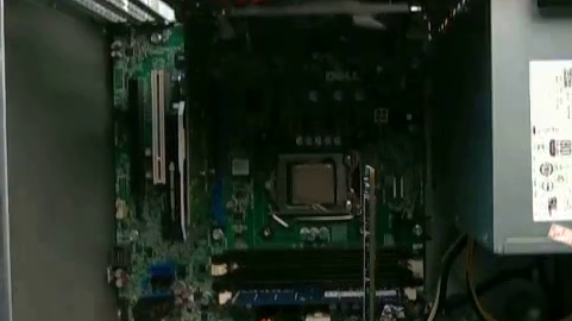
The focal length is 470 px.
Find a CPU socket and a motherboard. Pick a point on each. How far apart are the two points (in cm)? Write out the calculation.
CPU socket: pixel (310, 186), depth ≈ 36.6 cm
Motherboard: pixel (247, 136), depth ≈ 37.1 cm
Difference across the image ≈ 6.3 cm
Depth difference = 37.1 − 36.6 = 0.5 cm
Straight-line distance = √(difference across the image² + depth difference²) = √(6.3² + 0.5²) = 6.3 cm
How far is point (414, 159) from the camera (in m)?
0.372
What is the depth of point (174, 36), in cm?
37.0
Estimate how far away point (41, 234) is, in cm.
28.3
